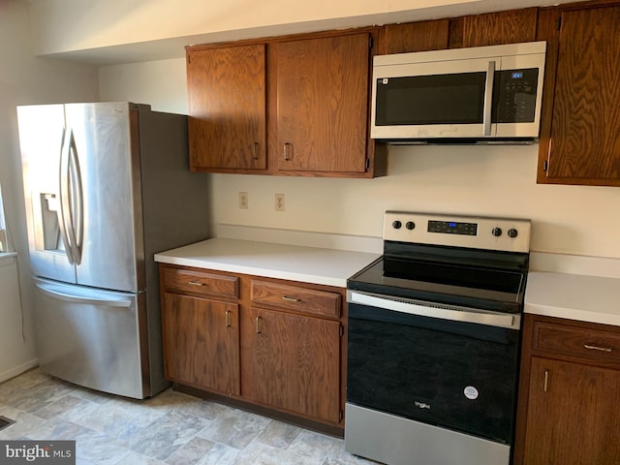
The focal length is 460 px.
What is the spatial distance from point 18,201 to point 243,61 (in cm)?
171

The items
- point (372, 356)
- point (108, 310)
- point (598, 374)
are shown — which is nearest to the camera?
point (598, 374)

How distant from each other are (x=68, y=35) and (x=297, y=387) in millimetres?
2442

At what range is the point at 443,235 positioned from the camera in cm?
235

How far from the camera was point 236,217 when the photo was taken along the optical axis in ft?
9.82

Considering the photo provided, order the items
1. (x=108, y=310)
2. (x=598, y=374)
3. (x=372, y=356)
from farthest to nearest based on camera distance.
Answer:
(x=108, y=310) → (x=372, y=356) → (x=598, y=374)

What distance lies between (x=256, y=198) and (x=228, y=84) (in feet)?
2.32

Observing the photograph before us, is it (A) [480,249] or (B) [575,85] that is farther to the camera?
(A) [480,249]

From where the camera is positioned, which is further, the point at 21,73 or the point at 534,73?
the point at 21,73

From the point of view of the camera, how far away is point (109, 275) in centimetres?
254

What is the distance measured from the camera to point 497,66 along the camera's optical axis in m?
1.88

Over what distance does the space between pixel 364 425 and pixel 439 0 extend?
1853 millimetres

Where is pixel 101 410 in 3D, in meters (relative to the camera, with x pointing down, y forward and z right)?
(0.99, 2.59, -1.16)

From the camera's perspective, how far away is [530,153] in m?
2.20

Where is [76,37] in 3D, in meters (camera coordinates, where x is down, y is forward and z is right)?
(-1.16, 2.77, -1.39)

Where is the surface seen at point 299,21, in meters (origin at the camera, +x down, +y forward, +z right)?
(-0.97, 2.13, -0.05)

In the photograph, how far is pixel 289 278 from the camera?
2.22 meters

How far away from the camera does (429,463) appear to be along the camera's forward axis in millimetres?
2010

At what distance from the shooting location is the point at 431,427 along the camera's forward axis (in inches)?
77.6

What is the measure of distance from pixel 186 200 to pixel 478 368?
185 cm

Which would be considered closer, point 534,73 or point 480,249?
point 534,73

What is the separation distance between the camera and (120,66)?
3.22m

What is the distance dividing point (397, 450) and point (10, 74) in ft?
9.92
